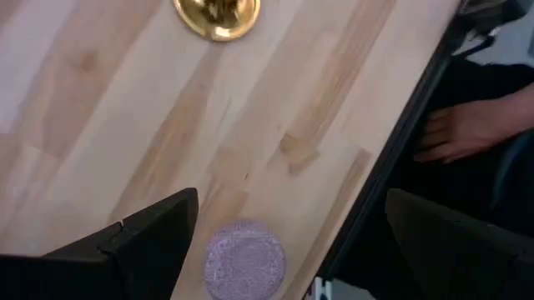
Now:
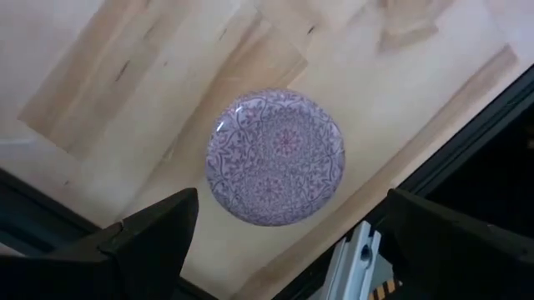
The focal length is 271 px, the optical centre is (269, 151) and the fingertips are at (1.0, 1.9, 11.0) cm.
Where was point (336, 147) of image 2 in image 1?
[277, 249]
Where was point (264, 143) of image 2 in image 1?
[236, 261]
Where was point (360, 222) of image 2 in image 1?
[313, 279]
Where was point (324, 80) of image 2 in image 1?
[262, 202]
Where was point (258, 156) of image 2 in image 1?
[235, 269]
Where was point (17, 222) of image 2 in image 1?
out of view
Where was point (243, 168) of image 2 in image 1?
[228, 279]
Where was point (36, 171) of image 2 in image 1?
out of view
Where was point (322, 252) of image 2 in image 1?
out of view
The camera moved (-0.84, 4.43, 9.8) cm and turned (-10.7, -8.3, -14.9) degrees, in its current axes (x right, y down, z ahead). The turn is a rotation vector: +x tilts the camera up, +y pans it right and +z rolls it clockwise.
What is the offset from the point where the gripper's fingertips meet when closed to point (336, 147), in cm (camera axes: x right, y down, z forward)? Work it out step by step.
Match in image 1: (277, 249)
Lens distortion: small
With the camera's turn undone = (277, 249) rotated by (10.7, 8.3, 14.9) degrees = (297, 200)
Parallax in y = 200 - 147 = 53 px
Pixels from centre = 200 - 151 = 49 px
Depth = (focal length × move down - pixels from centre × move ahead) / parallax = (271 × 4.43 - 49 × 9.8) / 53 = (1200.53 - 480.2) / 53 = 720.33 / 53 = 13.6 cm
Right of the camera = (x - centre x) × depth / focal length = (336 - 269) × 13.6 / 271 = 3.4 cm
Down from the camera = (y - centre y) × depth / focal length = (147 - 151) × 13.6 / 271 = -0.2 cm
From the fingertips = (right, down, depth) - fingertips = (3.4, -0.2, 13.6) - (1.0, 1.9, 11.0) = (2.4, -2.1, 2.6) cm
Between the fingers? no
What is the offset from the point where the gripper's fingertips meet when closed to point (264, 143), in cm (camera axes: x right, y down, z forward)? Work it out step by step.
Match in image 1: (236, 261)
Lens distortion: small
With the camera's turn undone = (236, 261) rotated by (10.7, 8.3, 14.9) degrees = (257, 199)
Parallax in y = 199 - 143 = 56 px
Pixels from centre = 199 - 151 = 48 px
Depth = (focal length × move down - pixels from centre × move ahead) / parallax = (271 × 4.43 - 48 × 9.8) / 56 = (1200.53 - 470.4) / 56 = 730.13 / 56 = 13.0 cm
Right of the camera = (x - centre x) × depth / focal length = (264 - 269) × 13.0 / 271 = -0.2 cm
Down from the camera = (y - centre y) × depth / focal length = (143 - 151) × 13.0 / 271 = -0.4 cm
From the fingertips = (right, down, depth) - fingertips = (-0.2, -0.4, 13.0) - (1.0, 1.9, 11.0) = (-1.2, -2.3, 2.0) cm
Between the fingers? no
